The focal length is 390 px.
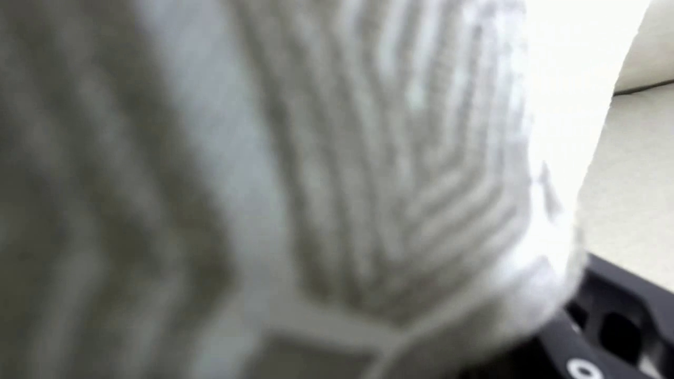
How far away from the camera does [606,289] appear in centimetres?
10.3

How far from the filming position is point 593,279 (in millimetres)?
105

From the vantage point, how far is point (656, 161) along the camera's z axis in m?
0.529

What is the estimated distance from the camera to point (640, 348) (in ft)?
0.310

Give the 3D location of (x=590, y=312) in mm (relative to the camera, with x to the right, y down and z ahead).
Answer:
(67, 33, 104)

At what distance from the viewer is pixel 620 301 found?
0.327 feet

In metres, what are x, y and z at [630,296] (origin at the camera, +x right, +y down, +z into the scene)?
(0.075, 0.028, 0.100)

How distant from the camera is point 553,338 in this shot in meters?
0.077

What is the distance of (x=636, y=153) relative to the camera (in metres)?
0.533

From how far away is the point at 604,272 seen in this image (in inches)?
4.24

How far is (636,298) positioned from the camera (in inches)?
3.89

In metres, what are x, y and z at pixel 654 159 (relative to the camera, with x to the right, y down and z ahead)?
(0.430, -0.042, 0.530)
